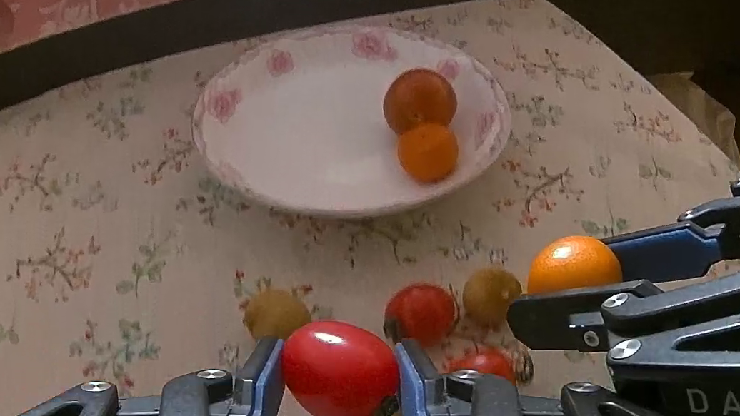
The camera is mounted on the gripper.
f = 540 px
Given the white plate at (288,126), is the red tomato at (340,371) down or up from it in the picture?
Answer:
Down.
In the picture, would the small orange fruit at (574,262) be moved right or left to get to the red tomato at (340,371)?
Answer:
Left.
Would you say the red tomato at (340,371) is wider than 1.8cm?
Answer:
Yes.
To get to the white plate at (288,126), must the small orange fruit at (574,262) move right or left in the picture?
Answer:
Left.
